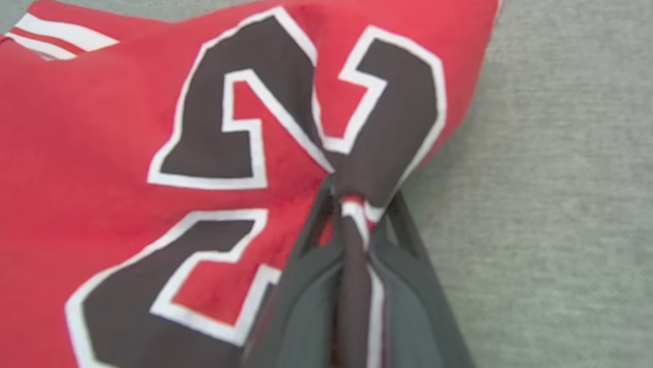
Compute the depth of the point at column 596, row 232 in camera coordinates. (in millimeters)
The camera is 100mm from the point at column 596, row 232.
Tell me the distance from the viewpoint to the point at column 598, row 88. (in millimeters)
Estimated at 121mm.
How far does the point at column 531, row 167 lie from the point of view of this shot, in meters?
Approximately 0.113m.
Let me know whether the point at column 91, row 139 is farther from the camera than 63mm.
Yes
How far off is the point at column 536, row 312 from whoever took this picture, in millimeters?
95mm, roughly.
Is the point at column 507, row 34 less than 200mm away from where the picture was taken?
Yes
